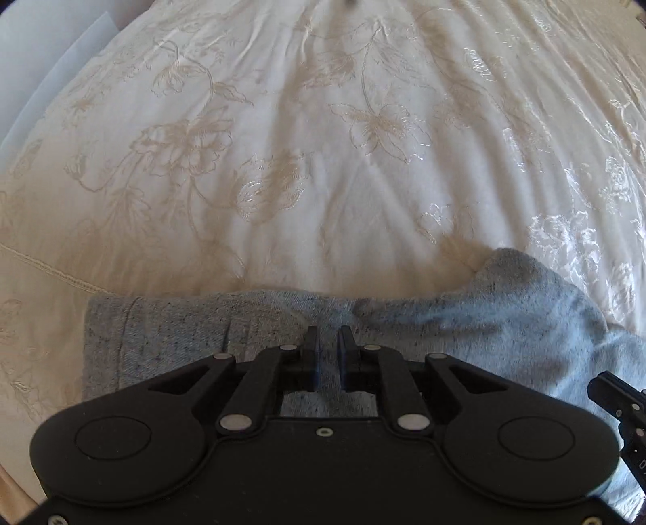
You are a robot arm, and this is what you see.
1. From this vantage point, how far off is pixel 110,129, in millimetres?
196
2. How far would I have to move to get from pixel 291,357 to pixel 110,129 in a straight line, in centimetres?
25.2
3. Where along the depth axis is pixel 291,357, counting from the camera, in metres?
0.101
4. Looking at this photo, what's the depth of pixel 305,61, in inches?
8.6
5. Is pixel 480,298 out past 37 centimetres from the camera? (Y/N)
N
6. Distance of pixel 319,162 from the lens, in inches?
7.7
